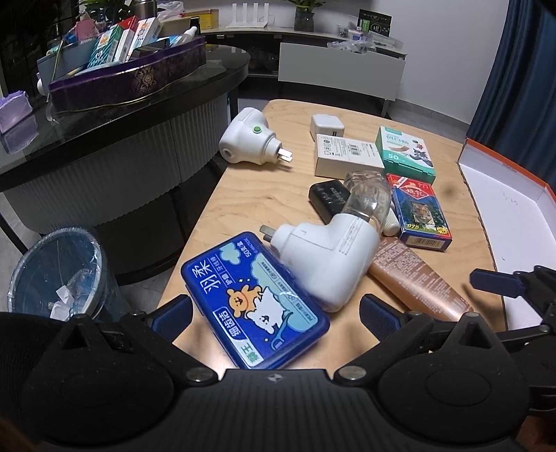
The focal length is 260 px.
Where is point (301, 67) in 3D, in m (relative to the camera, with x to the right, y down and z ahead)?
(0.118, -0.817, 1.044)

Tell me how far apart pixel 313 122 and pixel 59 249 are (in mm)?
500

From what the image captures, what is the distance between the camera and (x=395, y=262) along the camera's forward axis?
0.191 m

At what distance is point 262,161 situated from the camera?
278mm

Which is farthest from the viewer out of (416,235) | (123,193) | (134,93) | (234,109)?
(234,109)

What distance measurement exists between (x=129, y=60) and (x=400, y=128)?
0.513m

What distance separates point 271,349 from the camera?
0.132 meters

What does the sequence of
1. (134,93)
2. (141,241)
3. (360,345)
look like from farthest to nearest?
(141,241) > (134,93) > (360,345)

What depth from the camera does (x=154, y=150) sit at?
0.386 m

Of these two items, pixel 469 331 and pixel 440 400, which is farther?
pixel 469 331

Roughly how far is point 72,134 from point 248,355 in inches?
13.06

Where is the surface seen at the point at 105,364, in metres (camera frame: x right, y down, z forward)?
(-0.048, 0.035, 0.054)

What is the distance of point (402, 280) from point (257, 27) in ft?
5.038

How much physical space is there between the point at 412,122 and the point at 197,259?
1.705 metres

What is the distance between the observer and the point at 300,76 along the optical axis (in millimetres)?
1082

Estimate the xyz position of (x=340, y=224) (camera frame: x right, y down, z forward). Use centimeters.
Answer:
(4.0, -0.9, 16.3)

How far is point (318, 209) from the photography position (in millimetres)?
236

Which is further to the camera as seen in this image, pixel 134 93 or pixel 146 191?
pixel 146 191

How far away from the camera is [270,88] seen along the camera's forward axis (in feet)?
4.798

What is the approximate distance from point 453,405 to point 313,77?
52.36 inches

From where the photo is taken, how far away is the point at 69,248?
1.231 feet

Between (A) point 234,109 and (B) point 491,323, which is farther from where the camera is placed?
(A) point 234,109

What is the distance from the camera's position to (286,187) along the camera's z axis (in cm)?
26.7
